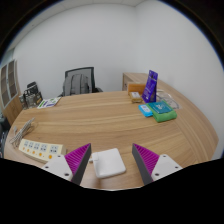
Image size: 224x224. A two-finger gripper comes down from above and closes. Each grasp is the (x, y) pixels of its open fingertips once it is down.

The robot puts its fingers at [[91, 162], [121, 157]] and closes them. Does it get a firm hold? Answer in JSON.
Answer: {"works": true}

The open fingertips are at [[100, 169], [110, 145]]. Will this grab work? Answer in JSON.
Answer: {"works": false, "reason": "finger_hits_object"}

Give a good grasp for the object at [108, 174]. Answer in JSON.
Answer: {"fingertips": [[92, 167], [123, 160]]}

